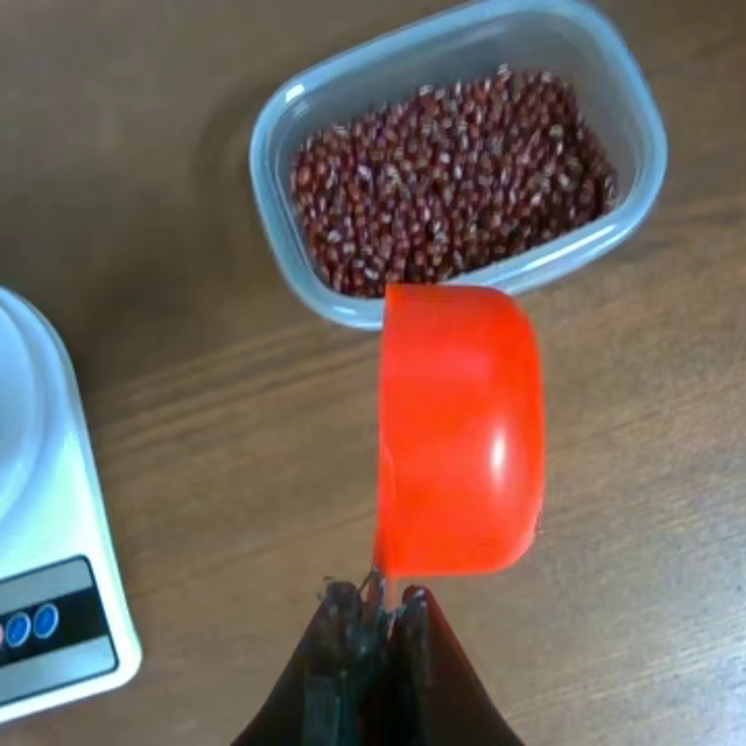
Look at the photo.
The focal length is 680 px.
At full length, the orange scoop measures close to 4 cm.
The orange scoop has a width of 2 cm.
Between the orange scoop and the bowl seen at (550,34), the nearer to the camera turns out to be the orange scoop.
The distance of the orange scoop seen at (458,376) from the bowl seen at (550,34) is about 25 cm.
